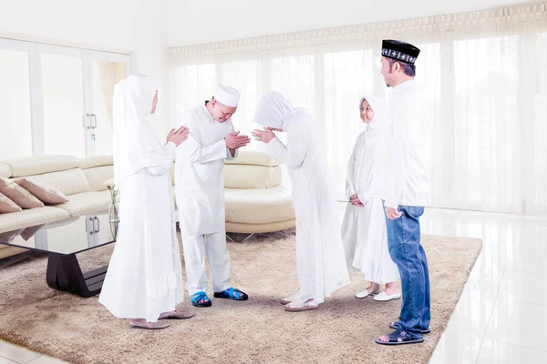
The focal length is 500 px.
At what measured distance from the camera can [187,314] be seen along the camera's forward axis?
2963 millimetres

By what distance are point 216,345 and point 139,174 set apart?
0.99 metres

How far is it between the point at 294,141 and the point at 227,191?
2.54m

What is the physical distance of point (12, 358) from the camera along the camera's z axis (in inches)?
98.9

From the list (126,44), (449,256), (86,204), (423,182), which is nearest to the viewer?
(423,182)

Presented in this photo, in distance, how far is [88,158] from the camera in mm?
6078

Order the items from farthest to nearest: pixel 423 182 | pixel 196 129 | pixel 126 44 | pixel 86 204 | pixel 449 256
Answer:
pixel 126 44 > pixel 86 204 > pixel 449 256 > pixel 196 129 > pixel 423 182

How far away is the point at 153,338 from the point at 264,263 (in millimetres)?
1553

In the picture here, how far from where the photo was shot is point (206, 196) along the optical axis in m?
3.15

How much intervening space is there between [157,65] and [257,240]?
4618 mm

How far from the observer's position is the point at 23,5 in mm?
6184

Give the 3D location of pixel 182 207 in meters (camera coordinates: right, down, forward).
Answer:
(-0.57, 0.16, 3.14)

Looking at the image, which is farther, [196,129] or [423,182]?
[196,129]

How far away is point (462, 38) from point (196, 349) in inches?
204

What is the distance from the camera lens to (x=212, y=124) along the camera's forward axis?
3.20m

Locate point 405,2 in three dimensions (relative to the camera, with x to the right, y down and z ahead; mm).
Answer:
(1669, -2282, 6305)

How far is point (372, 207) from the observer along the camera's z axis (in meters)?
3.20

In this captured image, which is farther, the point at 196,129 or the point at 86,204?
the point at 86,204

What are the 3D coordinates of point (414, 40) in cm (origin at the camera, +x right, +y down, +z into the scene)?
(179, -181, 634)

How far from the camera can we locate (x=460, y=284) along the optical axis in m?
3.43

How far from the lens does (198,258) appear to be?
3.16 metres

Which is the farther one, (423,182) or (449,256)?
(449,256)

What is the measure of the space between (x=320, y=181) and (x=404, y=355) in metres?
1.08
